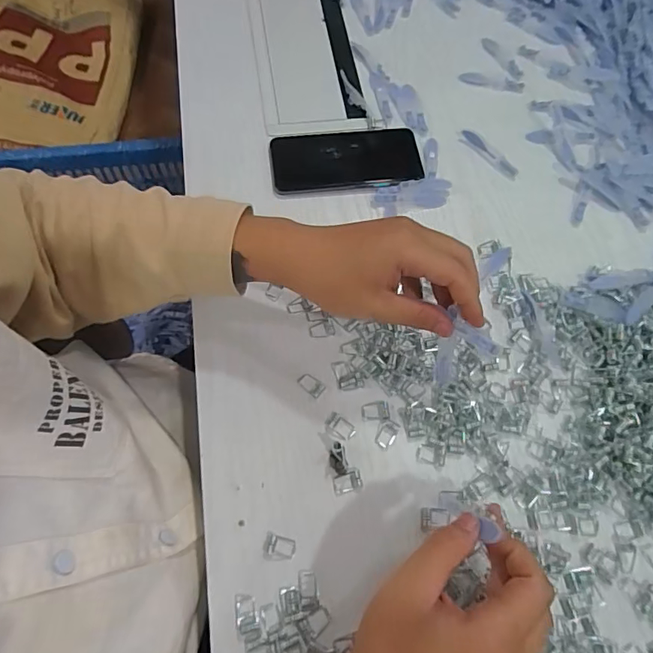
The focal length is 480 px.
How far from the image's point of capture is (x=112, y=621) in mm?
328

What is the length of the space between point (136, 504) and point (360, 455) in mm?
187

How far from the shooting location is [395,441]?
40.6 centimetres

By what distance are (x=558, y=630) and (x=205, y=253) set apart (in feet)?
1.272

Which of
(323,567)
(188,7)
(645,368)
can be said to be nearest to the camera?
(323,567)

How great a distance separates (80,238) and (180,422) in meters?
0.214

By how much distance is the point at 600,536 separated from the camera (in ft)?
1.256

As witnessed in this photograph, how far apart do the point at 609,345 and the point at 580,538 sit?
0.562 feet

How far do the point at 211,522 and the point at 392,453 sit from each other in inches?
6.15

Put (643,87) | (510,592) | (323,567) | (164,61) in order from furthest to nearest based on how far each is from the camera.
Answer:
(164,61)
(643,87)
(323,567)
(510,592)

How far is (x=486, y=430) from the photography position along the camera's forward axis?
1.346 ft

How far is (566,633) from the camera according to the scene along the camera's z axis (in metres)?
0.354

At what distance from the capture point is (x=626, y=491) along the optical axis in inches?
15.51

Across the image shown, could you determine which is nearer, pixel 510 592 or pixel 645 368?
pixel 510 592

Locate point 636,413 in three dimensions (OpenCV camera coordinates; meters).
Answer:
(0.264, 0.074, 0.406)

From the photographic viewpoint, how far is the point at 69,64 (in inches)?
64.85

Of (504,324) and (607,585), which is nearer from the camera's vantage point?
(607,585)

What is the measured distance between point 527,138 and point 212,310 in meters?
0.415

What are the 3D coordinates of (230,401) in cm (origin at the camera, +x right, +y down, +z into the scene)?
(-8.4, 6.6, 41.6)

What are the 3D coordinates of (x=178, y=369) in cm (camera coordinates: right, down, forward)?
(-17.1, 5.0, 54.9)

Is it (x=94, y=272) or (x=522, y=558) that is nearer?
(x=522, y=558)

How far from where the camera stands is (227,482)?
0.390 meters

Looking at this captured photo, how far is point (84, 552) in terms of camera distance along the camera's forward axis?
0.330m
